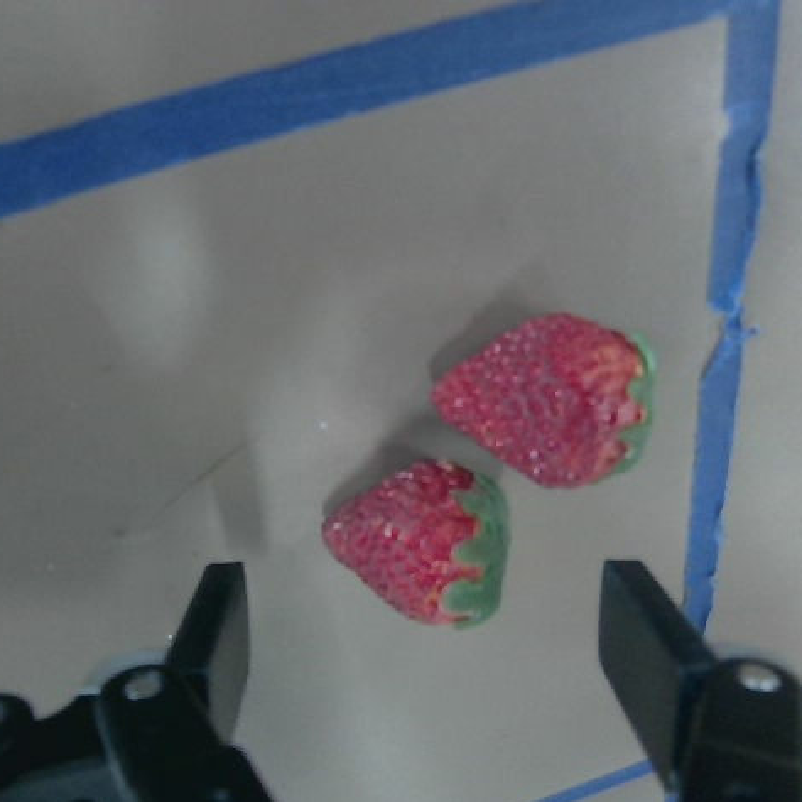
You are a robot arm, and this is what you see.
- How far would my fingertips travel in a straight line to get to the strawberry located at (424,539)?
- ~0.9 in
